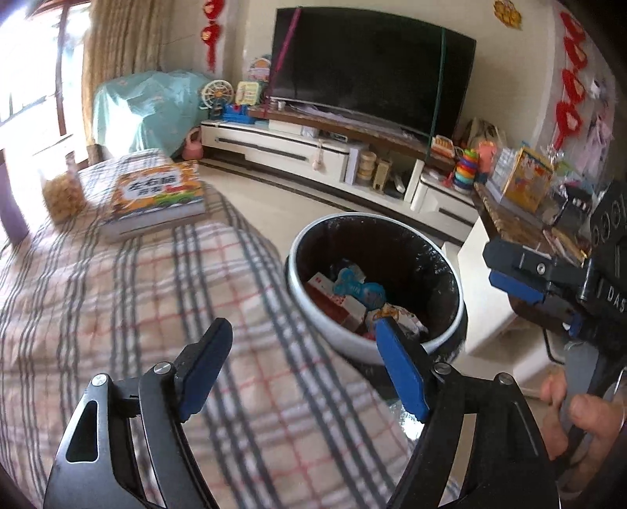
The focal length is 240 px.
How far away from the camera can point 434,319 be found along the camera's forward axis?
0.26 metres

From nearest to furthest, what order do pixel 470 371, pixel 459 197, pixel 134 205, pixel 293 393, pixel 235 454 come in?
pixel 235 454
pixel 293 393
pixel 134 205
pixel 470 371
pixel 459 197

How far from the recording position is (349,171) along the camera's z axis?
127.3 centimetres

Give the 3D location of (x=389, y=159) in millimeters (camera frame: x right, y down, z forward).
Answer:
(513, -574, 1272)

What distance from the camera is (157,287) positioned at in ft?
0.69

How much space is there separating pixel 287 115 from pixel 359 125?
42.0 cm

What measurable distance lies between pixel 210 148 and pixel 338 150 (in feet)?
3.37

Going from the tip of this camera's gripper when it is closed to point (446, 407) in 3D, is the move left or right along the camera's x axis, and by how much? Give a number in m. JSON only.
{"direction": "right", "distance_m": 0.042}

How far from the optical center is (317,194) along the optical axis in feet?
4.68

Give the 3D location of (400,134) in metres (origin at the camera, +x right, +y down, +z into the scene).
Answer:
(0.551, -0.685, 1.148)

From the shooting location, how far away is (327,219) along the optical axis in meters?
0.30

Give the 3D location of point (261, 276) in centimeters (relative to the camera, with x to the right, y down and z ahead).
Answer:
(-3.7, 1.8, 22.5)

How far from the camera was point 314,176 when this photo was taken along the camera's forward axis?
1374 mm

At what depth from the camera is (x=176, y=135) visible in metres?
1.41

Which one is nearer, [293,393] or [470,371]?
[293,393]

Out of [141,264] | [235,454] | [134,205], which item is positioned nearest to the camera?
[235,454]

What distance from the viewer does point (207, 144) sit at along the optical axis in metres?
1.60

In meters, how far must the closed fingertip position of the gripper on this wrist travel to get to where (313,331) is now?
0.07

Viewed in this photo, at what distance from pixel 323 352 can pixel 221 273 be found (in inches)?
4.81

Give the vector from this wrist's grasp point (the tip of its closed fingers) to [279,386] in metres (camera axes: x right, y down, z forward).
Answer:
(-0.016, 0.064, 0.035)

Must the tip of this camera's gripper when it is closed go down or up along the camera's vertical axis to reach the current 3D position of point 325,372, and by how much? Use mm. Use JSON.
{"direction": "down", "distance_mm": 56}

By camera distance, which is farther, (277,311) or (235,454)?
(277,311)

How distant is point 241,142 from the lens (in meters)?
1.46

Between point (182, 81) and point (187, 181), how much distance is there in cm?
175.5

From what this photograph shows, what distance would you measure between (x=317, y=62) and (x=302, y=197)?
2.866 ft

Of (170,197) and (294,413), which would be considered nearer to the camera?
(294,413)

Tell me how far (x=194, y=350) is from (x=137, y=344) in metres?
0.15
